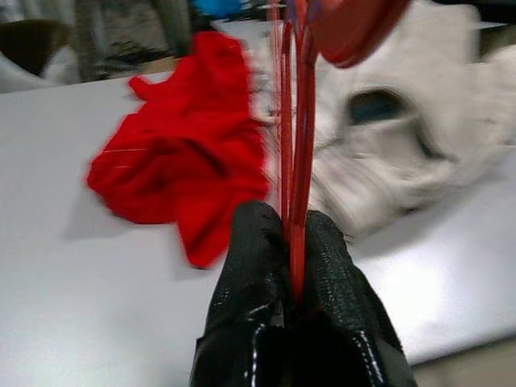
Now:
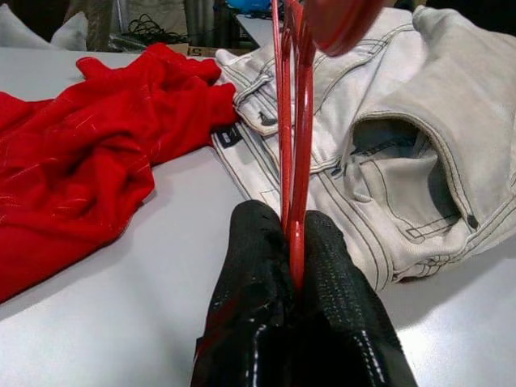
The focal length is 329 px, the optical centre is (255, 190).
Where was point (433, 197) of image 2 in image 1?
[420, 146]
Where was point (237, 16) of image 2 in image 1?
[215, 22]
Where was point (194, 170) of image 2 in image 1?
hidden
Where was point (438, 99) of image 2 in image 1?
[411, 69]
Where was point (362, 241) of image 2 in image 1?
[371, 186]
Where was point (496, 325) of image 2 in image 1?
[482, 231]
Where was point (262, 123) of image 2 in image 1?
[271, 115]
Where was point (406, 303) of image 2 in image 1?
[413, 228]
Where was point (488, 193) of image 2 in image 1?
[461, 135]
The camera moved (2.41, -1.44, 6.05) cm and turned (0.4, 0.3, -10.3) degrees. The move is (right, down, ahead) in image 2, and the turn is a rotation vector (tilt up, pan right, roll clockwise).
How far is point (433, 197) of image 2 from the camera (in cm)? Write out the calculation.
In image 1: (420, 146)
Lens distortion: small
Corrected for the turn = (420, 146) rotated by (-0.4, -0.3, 10.3) degrees = (423, 178)
Shift in y = 178 - 197 = -19 px
Pixels from centre = 178 - 190 = -12 px
Depth = (focal length × move down - pixels from centre × move ahead) / shift = (329 × (-1.44) - (-12) × 6.05) / (-19) = (-473.76 - (-72.6)) / (-19) = -401.16 / (-19) = 21.1 cm
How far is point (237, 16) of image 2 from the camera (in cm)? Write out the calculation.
In image 1: (215, 22)
Lens distortion: small
Corrected for the turn = (215, 22) rotated by (-0.4, -0.3, 10.3) degrees = (244, 20)
Shift in x = 244 - 237 = 7 px, too small to triangulate
Depth by eye ≈ 119.4 cm
